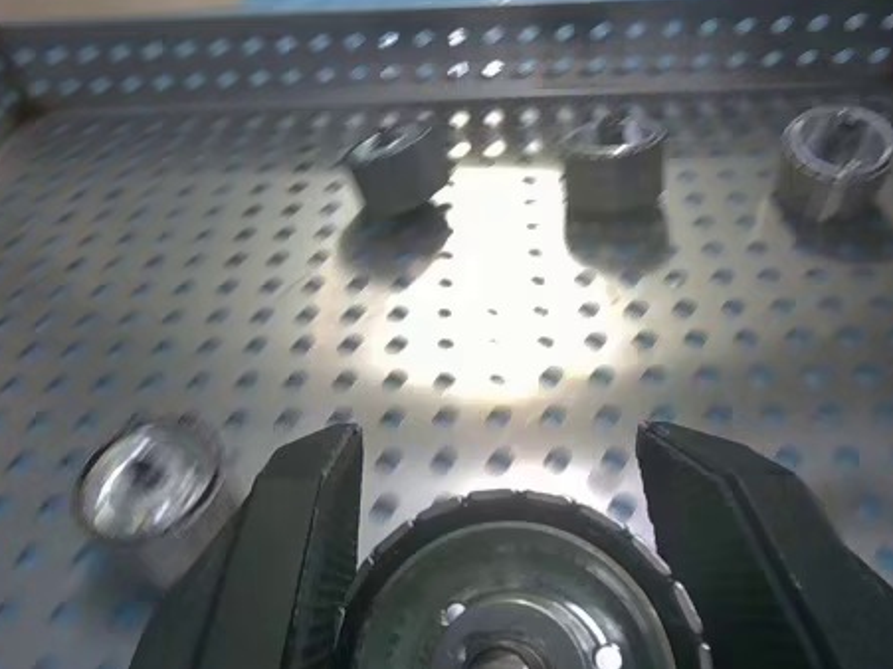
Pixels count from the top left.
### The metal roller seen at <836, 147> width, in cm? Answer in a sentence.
To fit around the metal roller seen at <836, 147>, the fingers should spread 3.4 cm.

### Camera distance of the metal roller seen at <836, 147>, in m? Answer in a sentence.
Measured from the camera, the metal roller seen at <836, 147> is 0.270 m away.

